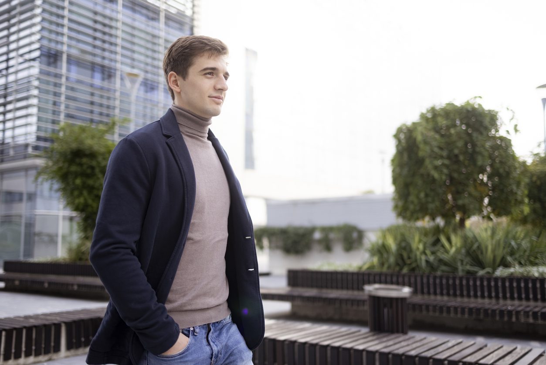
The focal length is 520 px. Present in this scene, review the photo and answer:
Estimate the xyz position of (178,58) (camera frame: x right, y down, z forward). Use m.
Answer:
(-0.33, -0.43, 1.78)

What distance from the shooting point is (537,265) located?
8.78 meters

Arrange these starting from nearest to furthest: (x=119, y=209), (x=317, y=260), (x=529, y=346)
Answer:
(x=119, y=209), (x=529, y=346), (x=317, y=260)

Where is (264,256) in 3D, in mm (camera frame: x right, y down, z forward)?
(-469, 4206, 29281)

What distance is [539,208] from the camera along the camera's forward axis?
12.0m

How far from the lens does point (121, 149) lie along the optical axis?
1.57 m

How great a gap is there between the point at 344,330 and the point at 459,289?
3.65 m

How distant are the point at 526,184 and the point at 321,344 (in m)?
8.03

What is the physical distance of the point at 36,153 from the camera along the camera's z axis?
60.5 ft

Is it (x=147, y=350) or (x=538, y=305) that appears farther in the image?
(x=538, y=305)

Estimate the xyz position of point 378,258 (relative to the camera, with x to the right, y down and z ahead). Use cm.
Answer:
(198, 143, 970)

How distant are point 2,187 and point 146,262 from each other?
68.3 feet

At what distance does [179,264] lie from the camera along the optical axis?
1619mm

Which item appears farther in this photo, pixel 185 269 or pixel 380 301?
pixel 380 301

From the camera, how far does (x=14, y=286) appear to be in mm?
13000

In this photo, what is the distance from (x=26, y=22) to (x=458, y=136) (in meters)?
14.9

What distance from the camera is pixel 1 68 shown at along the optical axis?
18172mm

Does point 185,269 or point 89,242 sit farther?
point 89,242

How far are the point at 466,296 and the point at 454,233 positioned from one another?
6.43ft

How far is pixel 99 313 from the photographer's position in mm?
6027

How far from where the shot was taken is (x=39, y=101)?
724 inches

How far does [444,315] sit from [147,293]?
23.4 feet

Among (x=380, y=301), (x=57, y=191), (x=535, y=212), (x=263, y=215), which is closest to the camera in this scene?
(x=380, y=301)
